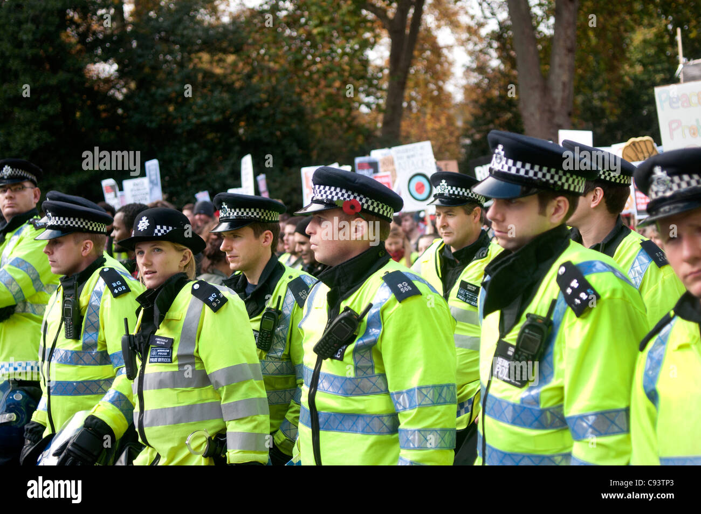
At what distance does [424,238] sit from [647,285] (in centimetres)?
563

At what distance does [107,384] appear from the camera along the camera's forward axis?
172 inches

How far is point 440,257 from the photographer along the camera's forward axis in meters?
5.31

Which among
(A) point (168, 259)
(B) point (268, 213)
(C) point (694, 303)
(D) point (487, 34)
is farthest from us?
(D) point (487, 34)

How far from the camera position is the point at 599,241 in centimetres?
394

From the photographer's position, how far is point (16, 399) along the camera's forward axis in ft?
16.9

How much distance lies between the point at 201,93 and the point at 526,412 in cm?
2098

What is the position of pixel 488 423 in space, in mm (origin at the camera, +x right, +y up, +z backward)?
(503, -608, -2619)

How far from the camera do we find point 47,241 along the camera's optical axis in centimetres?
525

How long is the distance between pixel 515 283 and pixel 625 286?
0.39 meters

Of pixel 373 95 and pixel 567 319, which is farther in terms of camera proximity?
pixel 373 95

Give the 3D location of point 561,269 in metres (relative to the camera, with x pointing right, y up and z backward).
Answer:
(0.73, -0.04, -2.47)

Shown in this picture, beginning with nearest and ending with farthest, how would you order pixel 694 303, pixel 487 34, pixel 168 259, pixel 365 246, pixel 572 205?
pixel 694 303, pixel 572 205, pixel 365 246, pixel 168 259, pixel 487 34

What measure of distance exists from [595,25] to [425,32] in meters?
11.9

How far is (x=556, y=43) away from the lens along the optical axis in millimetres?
15227

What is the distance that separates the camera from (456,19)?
30.4m

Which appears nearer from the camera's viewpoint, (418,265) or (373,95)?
(418,265)

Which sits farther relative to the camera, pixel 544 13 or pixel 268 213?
pixel 544 13

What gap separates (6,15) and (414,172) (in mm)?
15044

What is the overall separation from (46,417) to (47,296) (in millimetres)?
1418

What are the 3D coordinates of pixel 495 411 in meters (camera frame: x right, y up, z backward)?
(0.52, -0.56, -2.58)

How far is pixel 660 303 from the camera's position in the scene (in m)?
3.56

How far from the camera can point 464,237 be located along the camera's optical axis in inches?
201
